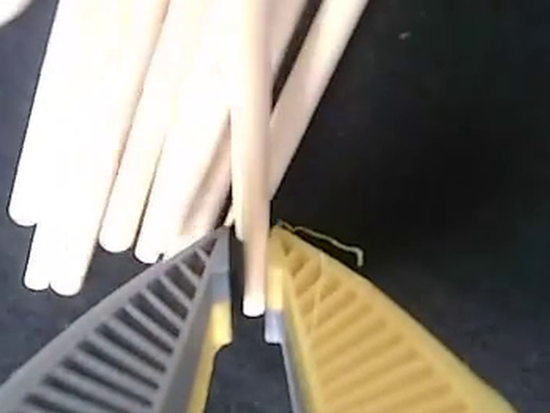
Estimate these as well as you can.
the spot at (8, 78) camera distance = 5 in
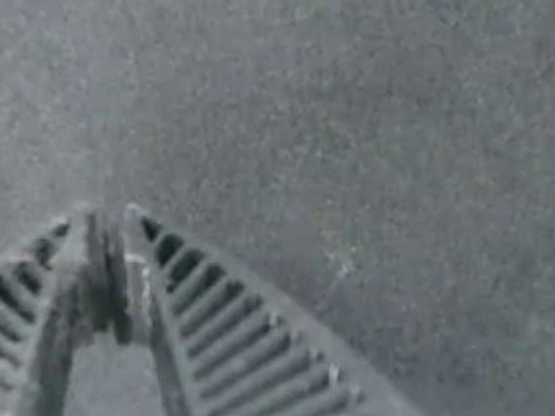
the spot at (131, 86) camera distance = 6 in
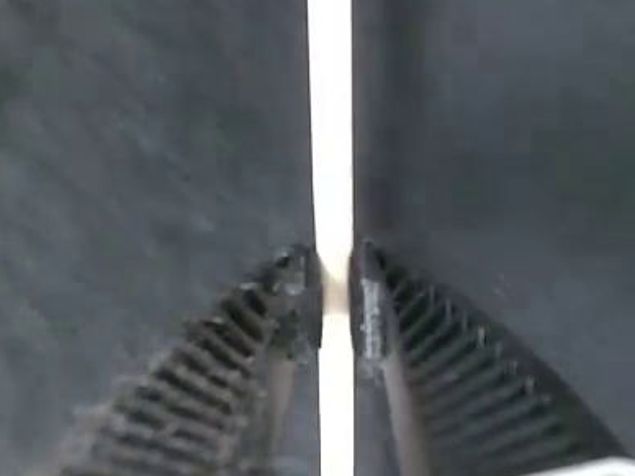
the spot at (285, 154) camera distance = 5 in
